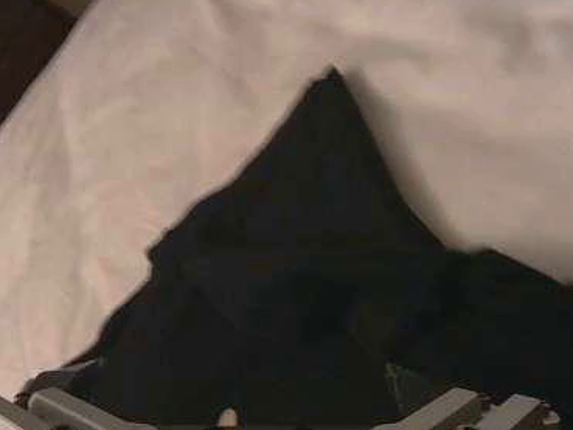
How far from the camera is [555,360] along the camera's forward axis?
201 millimetres

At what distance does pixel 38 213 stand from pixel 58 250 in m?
0.167

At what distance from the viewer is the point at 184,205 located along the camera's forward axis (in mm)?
491

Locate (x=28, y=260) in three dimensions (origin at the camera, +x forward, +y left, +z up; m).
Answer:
(0.677, 0.299, -0.052)

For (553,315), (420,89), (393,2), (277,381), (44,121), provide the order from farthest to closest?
(44,121) → (393,2) → (420,89) → (277,381) → (553,315)

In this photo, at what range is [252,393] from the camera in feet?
1.000

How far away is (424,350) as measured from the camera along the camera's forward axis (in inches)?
9.40

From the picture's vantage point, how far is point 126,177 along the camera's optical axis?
585 millimetres

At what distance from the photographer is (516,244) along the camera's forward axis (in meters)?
0.255

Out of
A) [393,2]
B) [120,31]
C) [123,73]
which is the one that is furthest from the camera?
[120,31]

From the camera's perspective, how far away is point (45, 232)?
69.0 cm

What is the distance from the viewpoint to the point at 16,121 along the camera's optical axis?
133.2 cm

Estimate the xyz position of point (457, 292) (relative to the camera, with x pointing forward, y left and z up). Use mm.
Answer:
(234, -63, -29)

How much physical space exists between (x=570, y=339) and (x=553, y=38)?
0.150 meters

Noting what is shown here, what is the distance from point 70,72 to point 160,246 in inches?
31.43

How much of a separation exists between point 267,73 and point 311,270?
0.242 meters

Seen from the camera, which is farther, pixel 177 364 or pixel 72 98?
pixel 72 98

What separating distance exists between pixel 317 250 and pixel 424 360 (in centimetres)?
9.6

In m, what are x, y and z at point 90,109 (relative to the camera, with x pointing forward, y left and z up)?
(0.846, 0.278, 0.151)

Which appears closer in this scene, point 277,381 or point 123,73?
point 277,381

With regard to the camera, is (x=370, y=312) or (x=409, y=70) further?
(x=409, y=70)

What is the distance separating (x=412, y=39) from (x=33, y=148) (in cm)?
80.9

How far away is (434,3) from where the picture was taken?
36.7cm
